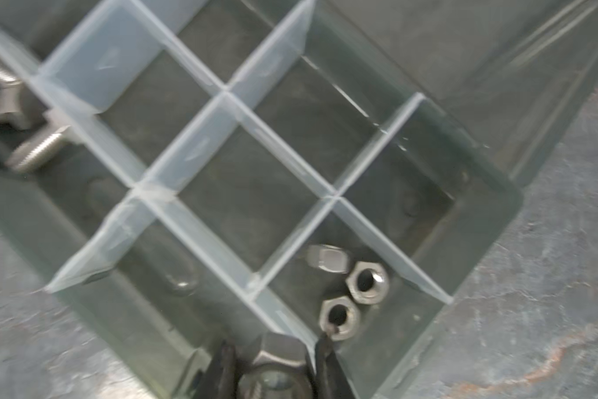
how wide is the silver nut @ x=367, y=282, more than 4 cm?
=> Nope
